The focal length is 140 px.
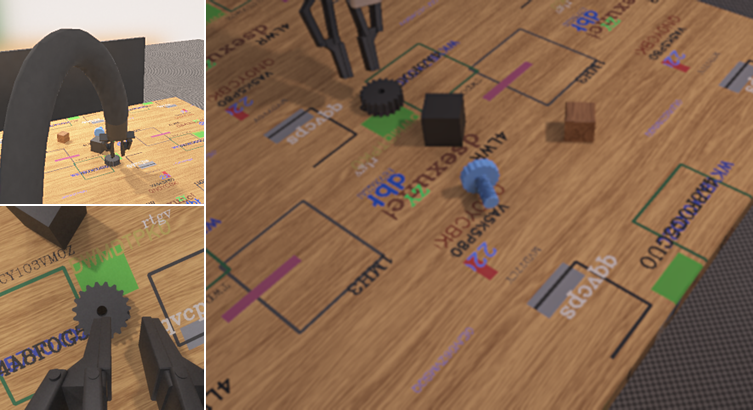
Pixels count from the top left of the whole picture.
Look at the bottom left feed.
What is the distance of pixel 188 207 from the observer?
5.35 inches

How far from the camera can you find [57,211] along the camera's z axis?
9.6 cm

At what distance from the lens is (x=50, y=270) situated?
138 mm

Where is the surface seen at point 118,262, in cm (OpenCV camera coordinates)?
(1.6, -4.3, 13.7)

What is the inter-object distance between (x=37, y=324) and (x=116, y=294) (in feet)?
0.26

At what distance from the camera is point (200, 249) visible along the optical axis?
0.14 m

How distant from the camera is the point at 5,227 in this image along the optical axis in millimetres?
136

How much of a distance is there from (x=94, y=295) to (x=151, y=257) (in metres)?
0.07

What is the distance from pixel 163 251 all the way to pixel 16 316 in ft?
0.50

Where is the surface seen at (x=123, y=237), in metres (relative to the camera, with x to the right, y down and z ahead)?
(0.021, -0.068, 0.137)

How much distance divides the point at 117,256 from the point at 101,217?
3.9 centimetres

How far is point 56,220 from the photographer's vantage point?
0.10m

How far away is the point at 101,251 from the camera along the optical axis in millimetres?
137

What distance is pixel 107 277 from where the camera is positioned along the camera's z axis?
5.43 inches
